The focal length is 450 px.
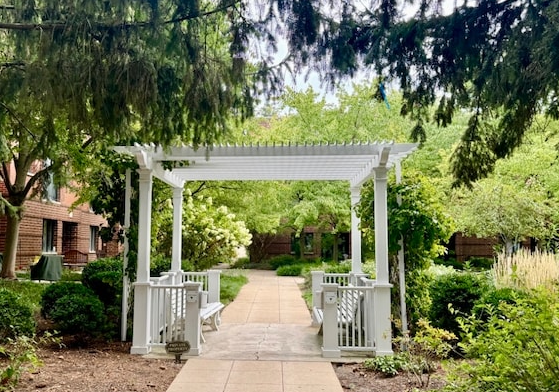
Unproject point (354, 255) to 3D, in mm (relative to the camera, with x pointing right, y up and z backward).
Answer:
(1409, -1119, -8338)

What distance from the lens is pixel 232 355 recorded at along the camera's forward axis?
5948mm

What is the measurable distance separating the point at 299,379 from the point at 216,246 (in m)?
6.79

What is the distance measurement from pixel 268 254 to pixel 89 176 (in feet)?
59.0

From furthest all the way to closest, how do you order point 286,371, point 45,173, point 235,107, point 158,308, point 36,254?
1. point 36,254
2. point 45,173
3. point 158,308
4. point 286,371
5. point 235,107

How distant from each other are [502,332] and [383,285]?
10.0ft

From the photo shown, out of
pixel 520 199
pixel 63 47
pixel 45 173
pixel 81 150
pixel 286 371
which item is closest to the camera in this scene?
pixel 63 47

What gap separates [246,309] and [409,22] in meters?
8.26

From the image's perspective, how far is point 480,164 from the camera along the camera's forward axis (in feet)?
13.0

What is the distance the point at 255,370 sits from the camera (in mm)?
5263

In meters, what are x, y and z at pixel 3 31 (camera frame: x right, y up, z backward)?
(-2.93, 1.74, -4.76)

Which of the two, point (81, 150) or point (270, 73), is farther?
point (81, 150)

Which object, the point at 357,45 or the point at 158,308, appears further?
the point at 158,308

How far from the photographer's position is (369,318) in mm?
6274

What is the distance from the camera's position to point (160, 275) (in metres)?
8.24

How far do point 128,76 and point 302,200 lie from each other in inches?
572

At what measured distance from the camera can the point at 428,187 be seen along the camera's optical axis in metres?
6.56

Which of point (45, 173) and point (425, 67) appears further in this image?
point (45, 173)

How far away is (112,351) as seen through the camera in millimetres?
6064

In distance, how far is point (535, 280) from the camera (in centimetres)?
730

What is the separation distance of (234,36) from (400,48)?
120 centimetres

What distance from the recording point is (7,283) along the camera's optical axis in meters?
11.0

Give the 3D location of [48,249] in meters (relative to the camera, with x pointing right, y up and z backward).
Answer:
(-9.57, -2.22, -18.35)
